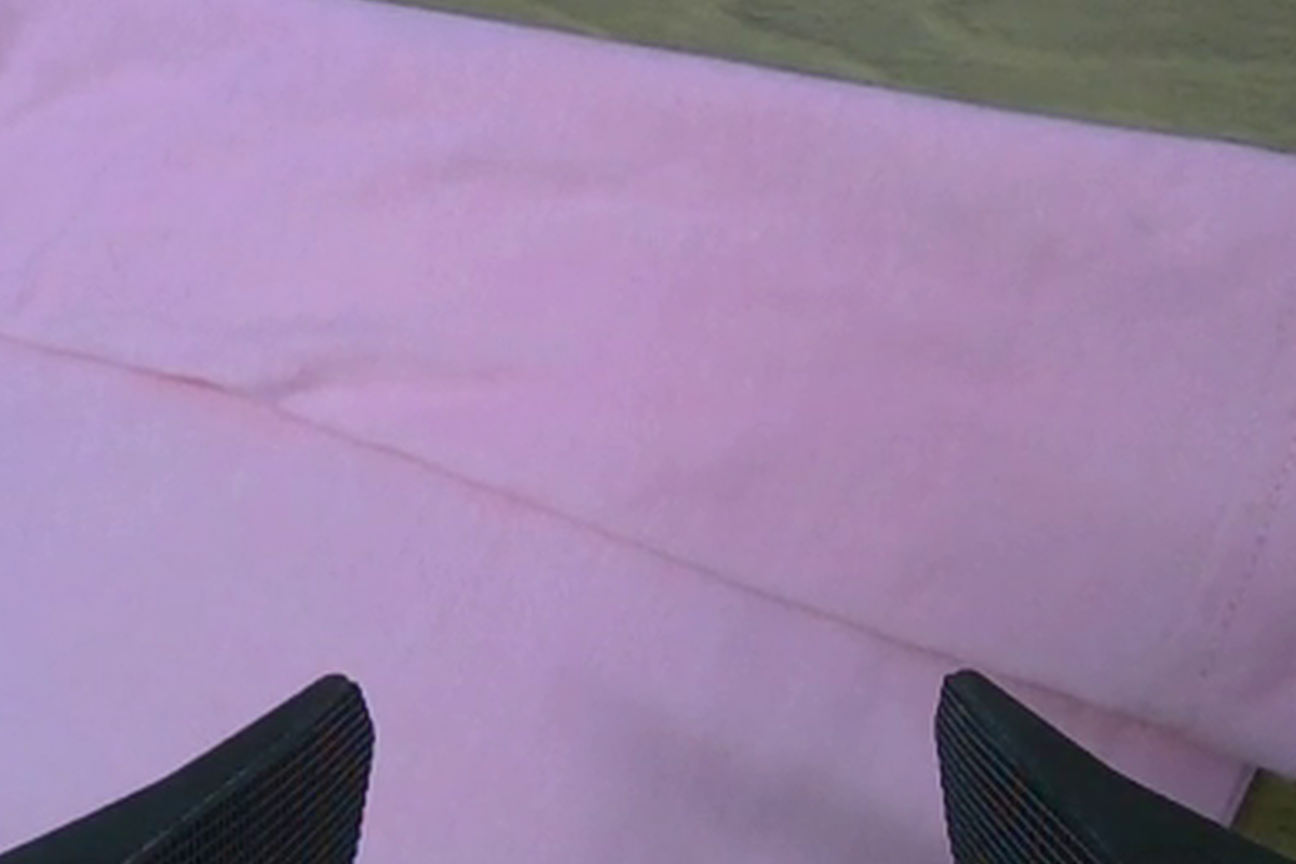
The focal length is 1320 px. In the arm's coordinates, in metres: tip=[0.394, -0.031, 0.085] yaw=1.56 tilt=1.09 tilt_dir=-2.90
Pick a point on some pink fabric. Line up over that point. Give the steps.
Pink fabric: at (131, 350)
Spot straight below the gripper: (850, 716)
Offset right in the picture ≈ -0.166 m
Offset up in the picture ≈ 0.085 m
Picture right, in the arm's axes = (cos(yaw), sin(yaw)) = (cos(1.56), sin(1.56)) = (0.011, 1.000)
Picture up, in the arm's axes = (-sin(yaw), cos(yaw)) = (-1.000, 0.011)
Move = offset right × picture right + offset up × picture up = -0.166 × (0.011, 1.000) + 0.085 × (-1.000, 0.011) = (-0.087, -0.165) m
Goal = tip + move = (0.394, -0.031) + (-0.087, -0.165) = (0.307, -0.196) m
Length of the move = √((-0.087)² + (-0.165)²) = 0.187 m
Lined up before moving (within 0.02 m)? 0.187 ≥ 0.02, so no
